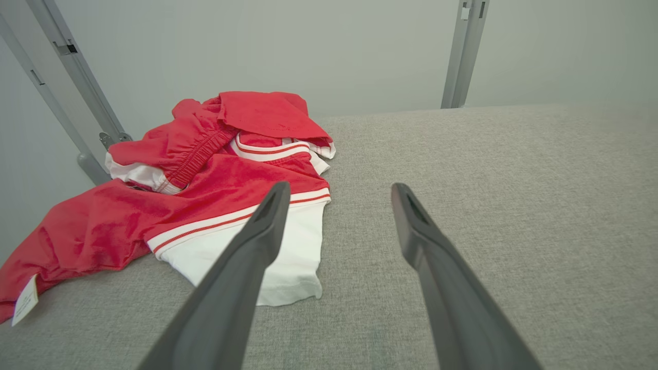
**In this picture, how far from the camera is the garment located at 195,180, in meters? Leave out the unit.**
0.257

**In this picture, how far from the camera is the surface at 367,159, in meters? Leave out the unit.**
0.304

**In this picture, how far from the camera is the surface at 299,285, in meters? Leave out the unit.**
0.173

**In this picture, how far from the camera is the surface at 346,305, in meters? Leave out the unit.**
0.175

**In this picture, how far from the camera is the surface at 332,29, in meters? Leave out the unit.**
0.609

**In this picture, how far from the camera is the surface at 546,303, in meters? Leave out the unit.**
0.163

